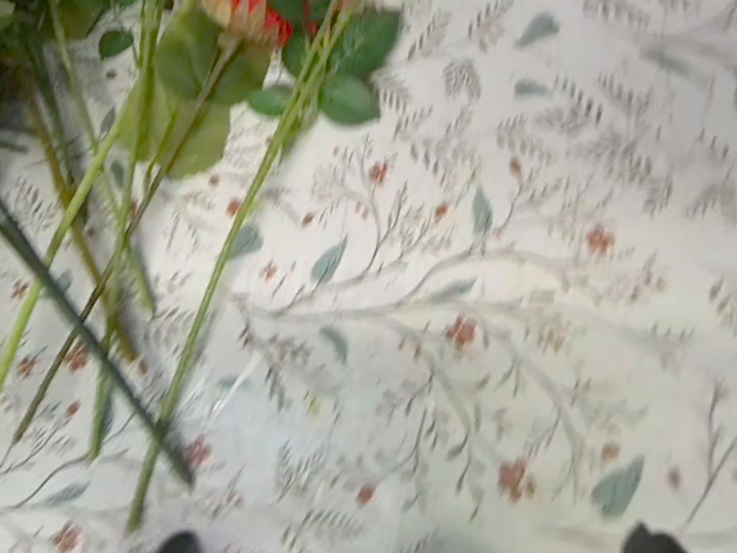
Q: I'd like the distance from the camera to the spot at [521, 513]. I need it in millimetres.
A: Around 360 mm.
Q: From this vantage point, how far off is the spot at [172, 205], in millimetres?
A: Around 470 mm.
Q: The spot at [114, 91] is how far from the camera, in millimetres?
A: Around 508 mm.
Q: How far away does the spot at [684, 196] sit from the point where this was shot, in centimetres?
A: Around 36.8 cm.
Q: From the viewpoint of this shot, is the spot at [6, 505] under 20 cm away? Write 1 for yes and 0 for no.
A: 0
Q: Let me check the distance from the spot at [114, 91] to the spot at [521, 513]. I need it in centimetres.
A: Around 38.1 cm.
